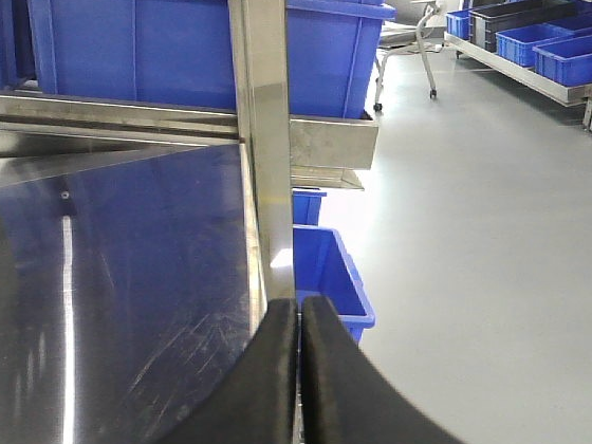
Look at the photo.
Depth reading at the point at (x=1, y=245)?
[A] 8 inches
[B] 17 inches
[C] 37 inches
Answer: [B]
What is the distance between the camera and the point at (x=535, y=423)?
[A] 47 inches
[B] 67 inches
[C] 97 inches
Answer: [A]
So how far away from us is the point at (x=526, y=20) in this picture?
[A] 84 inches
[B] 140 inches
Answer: [B]
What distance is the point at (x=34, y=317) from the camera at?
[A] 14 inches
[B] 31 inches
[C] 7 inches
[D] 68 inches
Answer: [A]
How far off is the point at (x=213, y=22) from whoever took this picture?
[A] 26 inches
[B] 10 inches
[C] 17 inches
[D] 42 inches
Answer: [A]
